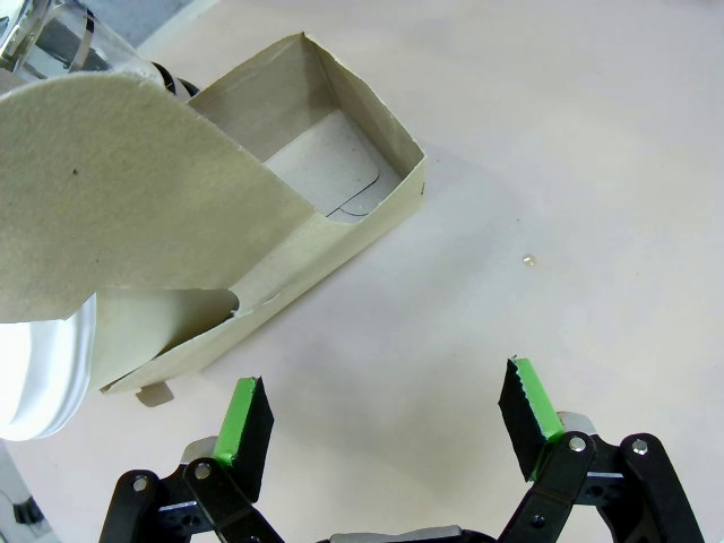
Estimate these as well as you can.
| range the spot at pixel (496, 394) to the spot at pixel (511, 103) (centimetres) | 18.1 |
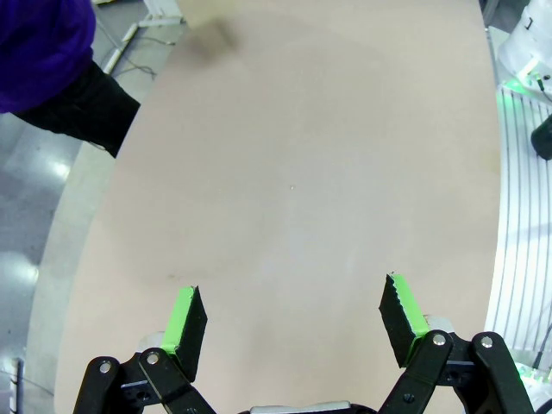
| range the spot at pixel (11, 279) to the spot at pixel (415, 26) (centimetres) | 240.9 |
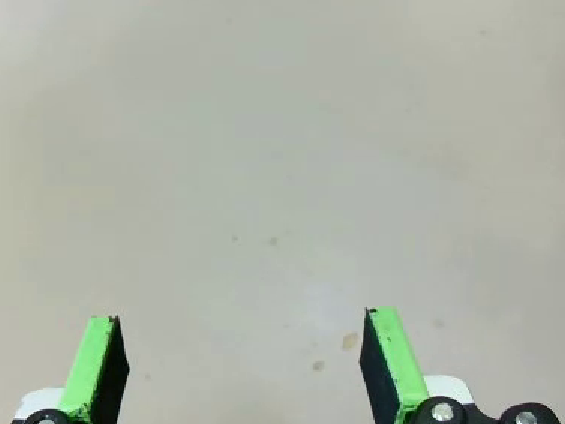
| range the spot at pixel (200, 411) to the spot at pixel (304, 81) (centimetres) | 23.3 |
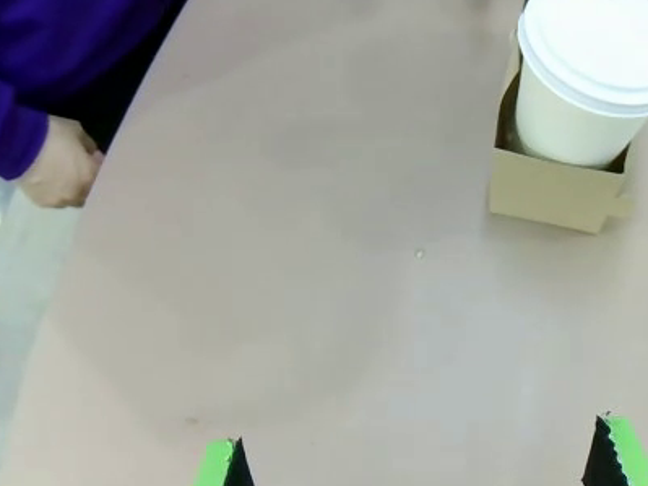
| range the spot at pixel (155, 374) to the spot at pixel (367, 327) (centimetres) | 16.9 |
